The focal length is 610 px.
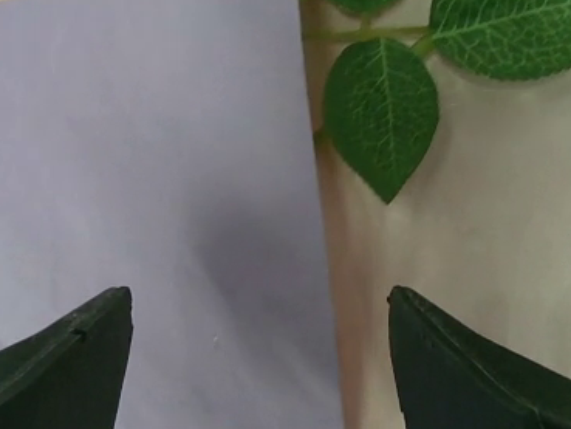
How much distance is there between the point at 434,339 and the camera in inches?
4.32

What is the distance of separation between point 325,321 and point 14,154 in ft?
0.425

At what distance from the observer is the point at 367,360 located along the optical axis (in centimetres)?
19.0

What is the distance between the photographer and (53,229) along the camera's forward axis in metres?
0.221

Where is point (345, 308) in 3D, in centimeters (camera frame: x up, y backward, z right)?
(-2.9, -19.0, 1.9)

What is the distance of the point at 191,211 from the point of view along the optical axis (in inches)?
7.75

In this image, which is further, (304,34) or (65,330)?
(304,34)

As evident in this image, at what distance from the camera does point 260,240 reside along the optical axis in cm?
18.9

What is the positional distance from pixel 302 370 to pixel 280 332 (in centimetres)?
1.4

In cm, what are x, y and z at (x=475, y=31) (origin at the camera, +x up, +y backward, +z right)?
(4.6, -15.5, 4.8)

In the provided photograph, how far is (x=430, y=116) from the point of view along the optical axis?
0.544 feet

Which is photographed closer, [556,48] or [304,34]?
[556,48]

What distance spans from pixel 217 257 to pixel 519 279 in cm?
9.1

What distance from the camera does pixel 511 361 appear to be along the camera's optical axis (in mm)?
97

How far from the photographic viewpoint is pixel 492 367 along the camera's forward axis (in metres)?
0.094

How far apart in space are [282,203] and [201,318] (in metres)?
0.054

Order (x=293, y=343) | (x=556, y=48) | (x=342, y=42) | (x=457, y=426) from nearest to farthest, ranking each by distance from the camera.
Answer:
(x=457, y=426) → (x=556, y=48) → (x=342, y=42) → (x=293, y=343)

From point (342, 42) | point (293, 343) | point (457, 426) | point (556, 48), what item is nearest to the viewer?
point (457, 426)

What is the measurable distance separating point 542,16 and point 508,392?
0.347ft

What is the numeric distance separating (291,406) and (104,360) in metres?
0.094

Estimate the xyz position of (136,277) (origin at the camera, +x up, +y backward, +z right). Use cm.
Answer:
(-2.2, -21.2, -5.2)

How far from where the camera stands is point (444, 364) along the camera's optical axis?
103mm

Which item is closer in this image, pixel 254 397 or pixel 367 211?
pixel 367 211
